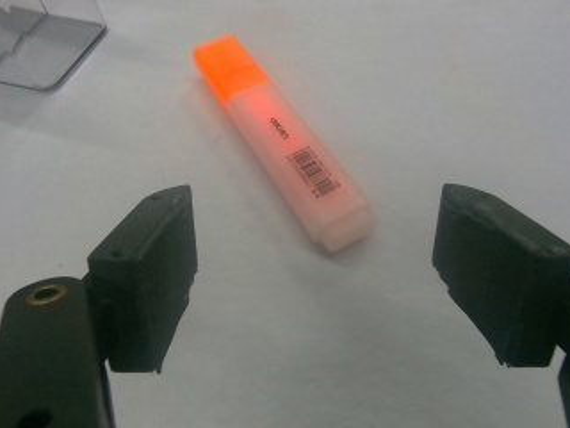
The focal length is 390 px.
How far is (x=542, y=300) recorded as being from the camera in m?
0.068

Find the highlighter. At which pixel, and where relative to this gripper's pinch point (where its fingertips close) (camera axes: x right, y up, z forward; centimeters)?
[289, 147], offset (-0.8, 3.3, 4.0)

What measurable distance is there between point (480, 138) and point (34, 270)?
0.191m

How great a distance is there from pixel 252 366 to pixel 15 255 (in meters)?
0.102

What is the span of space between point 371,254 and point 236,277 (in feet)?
0.167

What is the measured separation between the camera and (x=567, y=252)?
0.066 metres

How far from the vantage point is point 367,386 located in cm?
12.1

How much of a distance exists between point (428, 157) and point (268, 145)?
7.0 centimetres

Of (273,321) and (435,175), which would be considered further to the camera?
(435,175)

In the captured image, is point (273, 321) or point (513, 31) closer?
point (273, 321)

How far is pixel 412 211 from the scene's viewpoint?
153mm

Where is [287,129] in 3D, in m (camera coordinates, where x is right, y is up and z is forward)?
(0.001, 0.034, 0.157)

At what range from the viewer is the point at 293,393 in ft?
0.396

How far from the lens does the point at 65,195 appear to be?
0.534 feet

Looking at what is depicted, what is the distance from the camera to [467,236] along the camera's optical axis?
0.083m

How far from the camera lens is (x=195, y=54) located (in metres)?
0.186

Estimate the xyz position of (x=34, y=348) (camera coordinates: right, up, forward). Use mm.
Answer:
(-35, -19, 54)

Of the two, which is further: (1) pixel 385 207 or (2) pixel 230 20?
(2) pixel 230 20
